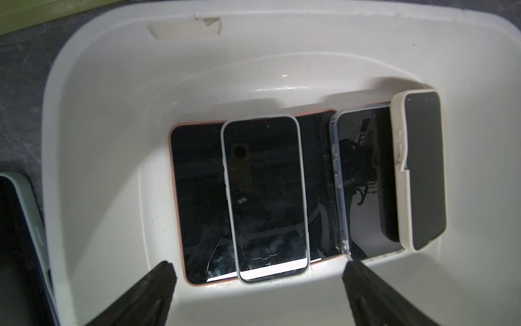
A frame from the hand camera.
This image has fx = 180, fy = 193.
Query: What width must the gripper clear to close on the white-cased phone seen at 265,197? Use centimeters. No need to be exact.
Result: 7
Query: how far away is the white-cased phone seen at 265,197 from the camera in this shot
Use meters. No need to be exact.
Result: 0.17
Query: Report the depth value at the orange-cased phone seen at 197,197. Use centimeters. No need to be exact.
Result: 17
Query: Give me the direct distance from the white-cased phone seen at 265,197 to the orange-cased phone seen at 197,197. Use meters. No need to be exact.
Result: 0.06
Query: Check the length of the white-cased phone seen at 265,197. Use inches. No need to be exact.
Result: 6
